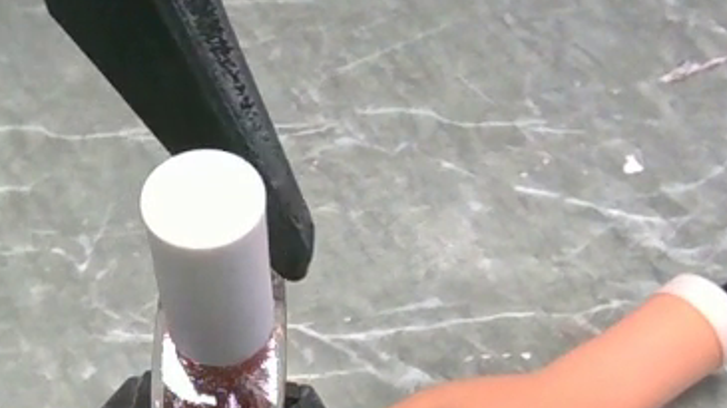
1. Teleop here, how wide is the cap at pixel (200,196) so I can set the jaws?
0.014 m
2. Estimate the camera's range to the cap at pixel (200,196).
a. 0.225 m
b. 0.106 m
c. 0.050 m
b
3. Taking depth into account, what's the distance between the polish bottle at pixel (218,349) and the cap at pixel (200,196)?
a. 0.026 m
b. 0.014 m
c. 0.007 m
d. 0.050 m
a
